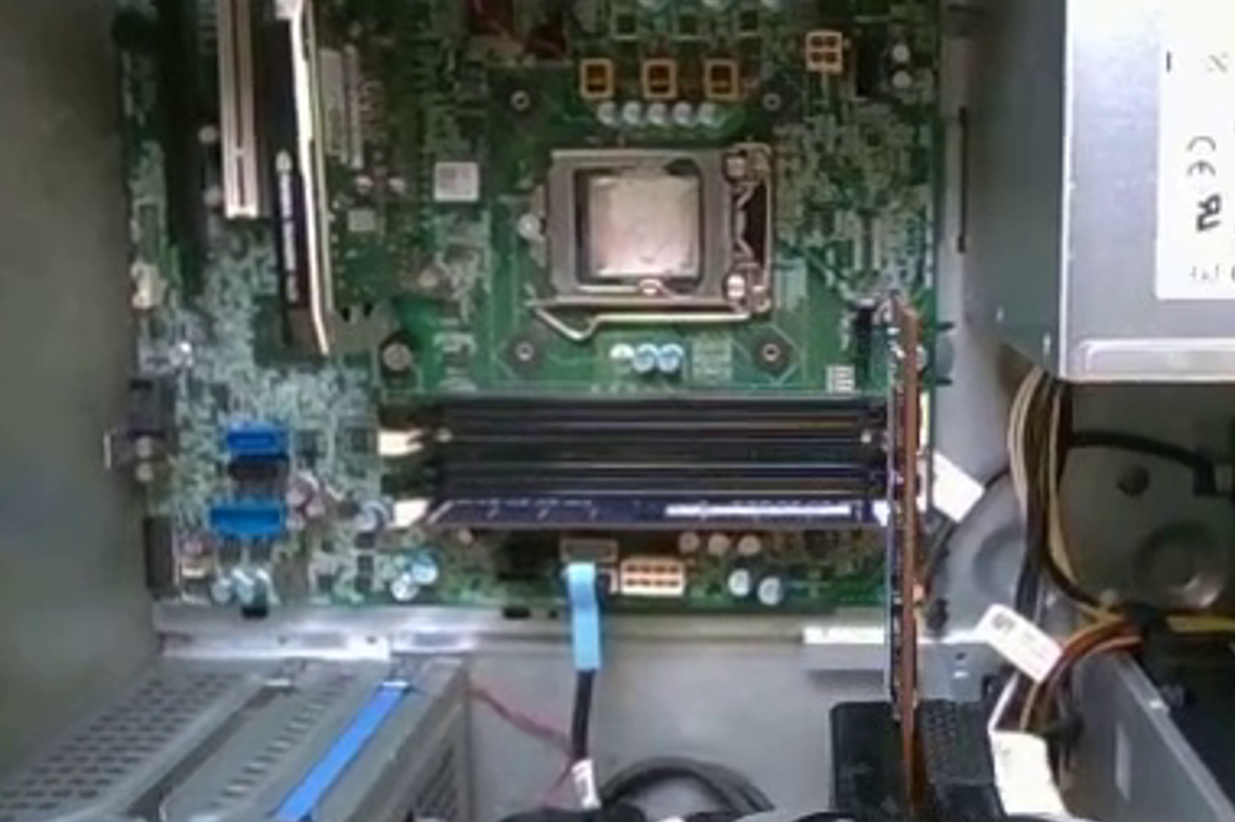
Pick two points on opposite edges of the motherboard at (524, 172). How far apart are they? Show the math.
True size ≈ 24.2 cm
Edge pixels: (128, 172), (937, 172)
Apparent size = 937 − 128 = 809 px
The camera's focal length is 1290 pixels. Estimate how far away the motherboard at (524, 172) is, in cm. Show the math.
Depth = focal length × true size ÷ apparent size = 1290 × 24.2 ÷ 809 = 38.6 cm
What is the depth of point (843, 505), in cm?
37.7
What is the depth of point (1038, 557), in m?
0.40
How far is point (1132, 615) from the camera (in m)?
0.37
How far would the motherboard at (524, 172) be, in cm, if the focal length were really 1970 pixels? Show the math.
Depth = focal length × true size ÷ apparent size = 1970 × 24.2 ÷ 809 = 58.9 cm
